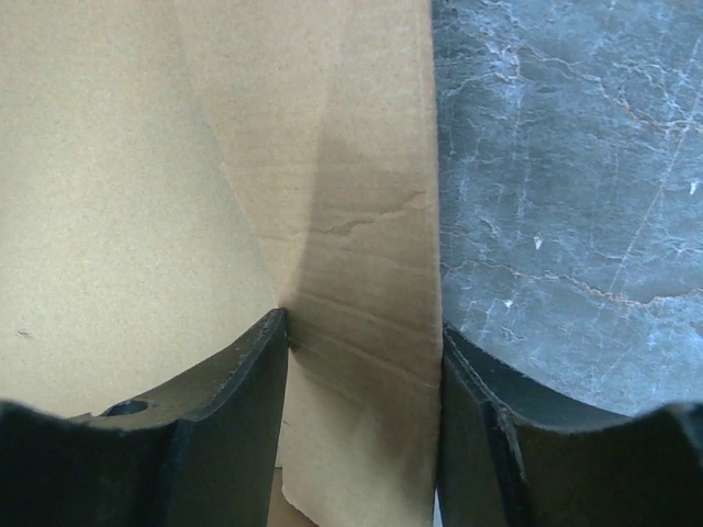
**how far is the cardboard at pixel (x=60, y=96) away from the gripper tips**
0.116 m

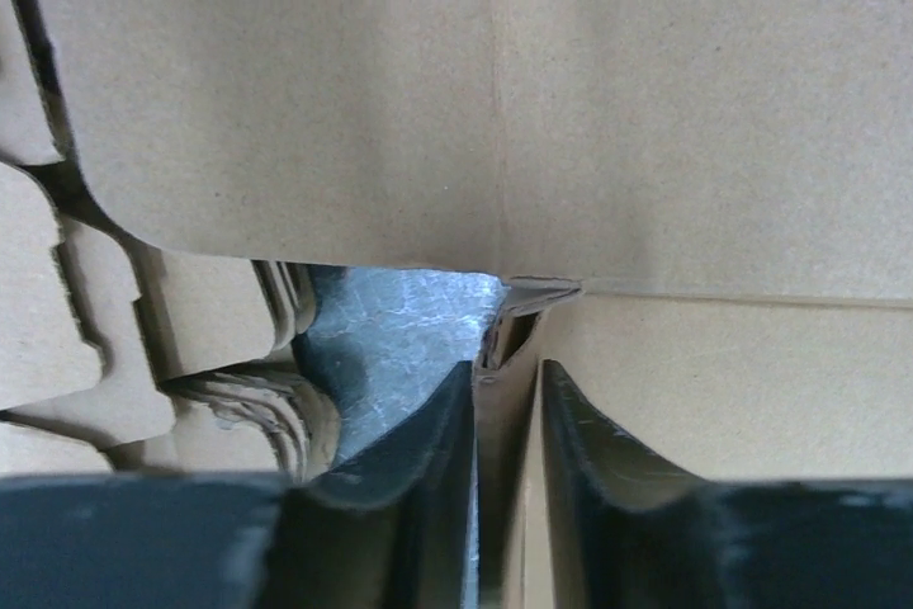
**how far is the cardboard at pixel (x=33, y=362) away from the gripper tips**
0.132 m

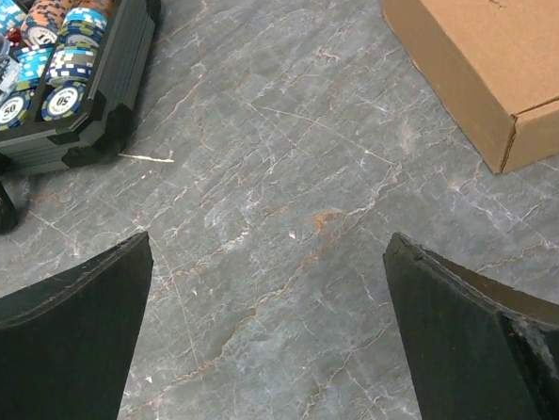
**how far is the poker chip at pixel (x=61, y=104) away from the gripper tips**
0.250 m

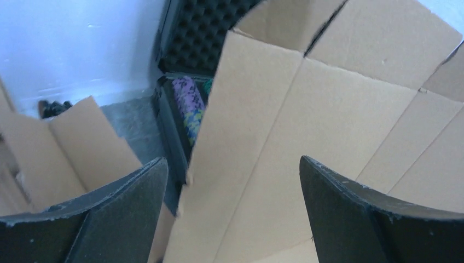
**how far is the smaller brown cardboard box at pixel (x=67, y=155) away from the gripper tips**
0.177 m

